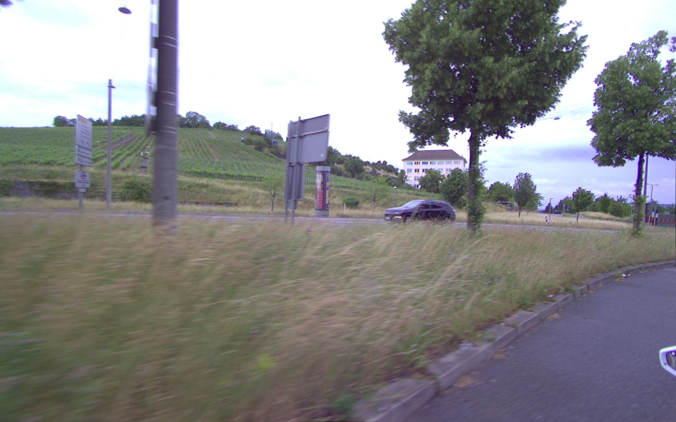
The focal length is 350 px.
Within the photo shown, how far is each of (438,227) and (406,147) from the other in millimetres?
2800

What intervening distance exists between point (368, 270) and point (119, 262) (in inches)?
114

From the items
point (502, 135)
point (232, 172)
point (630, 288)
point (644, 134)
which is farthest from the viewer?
point (232, 172)

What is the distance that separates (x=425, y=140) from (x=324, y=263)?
22.7 ft

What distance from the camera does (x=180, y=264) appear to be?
4.34 m

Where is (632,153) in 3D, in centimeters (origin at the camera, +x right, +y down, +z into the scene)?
(1420, -283, 1687)

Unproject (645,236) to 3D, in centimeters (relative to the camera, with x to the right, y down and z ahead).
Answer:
(1244, 91, 1413)

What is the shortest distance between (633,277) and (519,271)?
4893 millimetres

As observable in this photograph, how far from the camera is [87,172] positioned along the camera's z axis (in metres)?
21.9

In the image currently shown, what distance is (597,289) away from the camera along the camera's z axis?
731cm

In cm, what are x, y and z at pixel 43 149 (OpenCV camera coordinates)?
(-6676, -1392, 7790)

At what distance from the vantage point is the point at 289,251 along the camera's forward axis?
557cm

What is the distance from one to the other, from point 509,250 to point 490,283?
302 cm

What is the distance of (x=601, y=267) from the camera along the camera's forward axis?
9.08 meters

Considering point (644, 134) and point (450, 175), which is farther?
point (450, 175)

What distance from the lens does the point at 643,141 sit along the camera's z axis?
1428 cm

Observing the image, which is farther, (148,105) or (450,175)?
(450,175)

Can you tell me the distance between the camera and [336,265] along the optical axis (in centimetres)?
449

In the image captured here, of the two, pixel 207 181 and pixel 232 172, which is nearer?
pixel 207 181

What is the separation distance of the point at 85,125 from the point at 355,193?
141ft

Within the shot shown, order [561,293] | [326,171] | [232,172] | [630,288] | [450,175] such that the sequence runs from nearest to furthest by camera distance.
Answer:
1. [561,293]
2. [630,288]
3. [326,171]
4. [450,175]
5. [232,172]

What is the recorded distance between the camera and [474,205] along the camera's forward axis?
10713 mm

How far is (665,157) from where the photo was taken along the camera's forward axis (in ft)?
48.4
